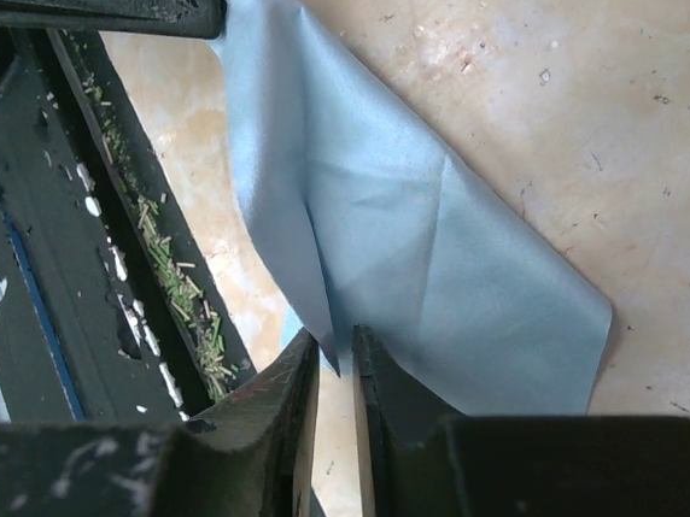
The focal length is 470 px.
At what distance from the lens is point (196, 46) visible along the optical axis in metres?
0.19

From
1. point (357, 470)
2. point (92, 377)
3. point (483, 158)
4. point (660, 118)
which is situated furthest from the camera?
point (92, 377)

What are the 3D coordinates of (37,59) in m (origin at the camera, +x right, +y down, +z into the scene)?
(-0.155, -0.101, 0.241)

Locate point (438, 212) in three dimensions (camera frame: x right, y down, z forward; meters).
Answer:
(0.027, -0.013, 0.135)

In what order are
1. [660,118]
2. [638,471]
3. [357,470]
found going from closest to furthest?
[638,471]
[660,118]
[357,470]

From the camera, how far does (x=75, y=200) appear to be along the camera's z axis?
226 millimetres

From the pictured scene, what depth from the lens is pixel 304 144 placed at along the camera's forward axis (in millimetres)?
148

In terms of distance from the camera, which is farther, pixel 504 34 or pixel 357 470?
pixel 357 470

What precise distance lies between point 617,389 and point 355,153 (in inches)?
3.82

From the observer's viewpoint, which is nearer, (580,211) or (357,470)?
(580,211)

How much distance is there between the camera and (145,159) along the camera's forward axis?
22.9 centimetres

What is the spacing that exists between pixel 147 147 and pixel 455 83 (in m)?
0.15

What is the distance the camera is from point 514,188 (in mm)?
131

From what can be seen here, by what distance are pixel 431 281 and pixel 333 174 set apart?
0.04 metres

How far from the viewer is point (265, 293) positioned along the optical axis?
173 millimetres

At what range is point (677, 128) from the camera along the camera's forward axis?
0.11 metres

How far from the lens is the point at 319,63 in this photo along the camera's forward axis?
0.14 m

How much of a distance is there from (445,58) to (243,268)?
0.10m

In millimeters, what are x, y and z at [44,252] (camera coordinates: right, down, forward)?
(-151, -3, 236)

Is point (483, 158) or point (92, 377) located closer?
point (483, 158)

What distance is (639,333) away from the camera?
117 millimetres

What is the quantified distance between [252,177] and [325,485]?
107 mm

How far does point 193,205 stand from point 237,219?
2.4 cm
